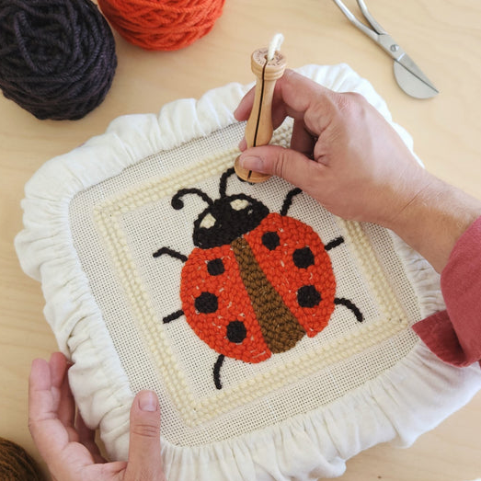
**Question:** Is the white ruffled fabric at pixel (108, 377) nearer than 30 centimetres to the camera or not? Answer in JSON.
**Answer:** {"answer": false}

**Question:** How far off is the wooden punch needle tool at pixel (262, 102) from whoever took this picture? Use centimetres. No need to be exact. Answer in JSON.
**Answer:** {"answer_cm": 56}

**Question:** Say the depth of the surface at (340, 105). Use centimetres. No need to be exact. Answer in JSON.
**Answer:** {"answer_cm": 59}

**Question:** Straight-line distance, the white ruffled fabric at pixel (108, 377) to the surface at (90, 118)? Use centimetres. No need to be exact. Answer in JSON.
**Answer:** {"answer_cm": 24}

